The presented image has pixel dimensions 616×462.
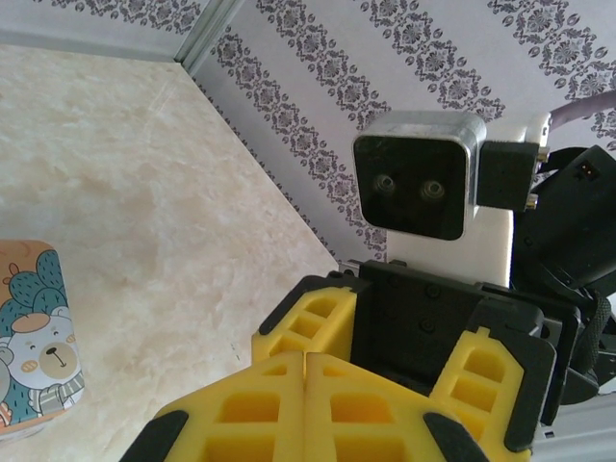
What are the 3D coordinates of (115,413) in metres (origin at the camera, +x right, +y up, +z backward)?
(-0.161, -0.155, -0.324)

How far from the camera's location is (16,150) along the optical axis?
1.309ft

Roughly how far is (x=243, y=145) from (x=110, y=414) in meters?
0.523

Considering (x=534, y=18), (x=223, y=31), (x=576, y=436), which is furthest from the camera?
(x=223, y=31)

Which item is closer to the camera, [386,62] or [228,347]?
[228,347]

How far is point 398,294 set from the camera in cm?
15.8

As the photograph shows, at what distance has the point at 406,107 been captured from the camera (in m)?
0.652

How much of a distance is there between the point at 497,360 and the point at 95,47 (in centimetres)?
72.6

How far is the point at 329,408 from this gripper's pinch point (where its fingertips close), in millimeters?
28

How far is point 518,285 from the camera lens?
204 millimetres

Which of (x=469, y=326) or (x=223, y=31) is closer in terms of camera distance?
(x=469, y=326)

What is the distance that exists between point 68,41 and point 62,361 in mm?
534

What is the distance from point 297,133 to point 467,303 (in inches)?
25.71

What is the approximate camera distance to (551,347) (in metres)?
0.114

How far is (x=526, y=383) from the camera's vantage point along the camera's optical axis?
0.105 m

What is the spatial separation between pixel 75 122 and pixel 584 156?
52.7 cm

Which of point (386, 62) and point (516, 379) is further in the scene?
point (386, 62)

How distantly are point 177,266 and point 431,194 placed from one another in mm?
382

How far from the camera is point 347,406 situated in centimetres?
7.2

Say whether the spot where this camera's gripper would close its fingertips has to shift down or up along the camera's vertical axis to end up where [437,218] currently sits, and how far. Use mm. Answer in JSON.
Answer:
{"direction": "up", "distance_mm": 40}

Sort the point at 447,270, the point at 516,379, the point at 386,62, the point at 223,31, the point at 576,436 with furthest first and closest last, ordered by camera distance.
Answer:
the point at 223,31, the point at 386,62, the point at 576,436, the point at 447,270, the point at 516,379

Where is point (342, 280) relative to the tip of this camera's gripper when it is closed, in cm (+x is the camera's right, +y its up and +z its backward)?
(1.6, 1.5, -6.8)

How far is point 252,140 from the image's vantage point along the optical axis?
0.798 meters

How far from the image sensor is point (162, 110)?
616mm

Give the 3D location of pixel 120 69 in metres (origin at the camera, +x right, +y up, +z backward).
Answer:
(-0.290, 0.264, -0.602)

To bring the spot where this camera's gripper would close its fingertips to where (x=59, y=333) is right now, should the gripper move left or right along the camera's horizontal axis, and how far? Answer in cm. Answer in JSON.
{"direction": "left", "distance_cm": 17.0}

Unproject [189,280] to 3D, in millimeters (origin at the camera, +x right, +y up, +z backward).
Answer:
(-137, -56, -460)
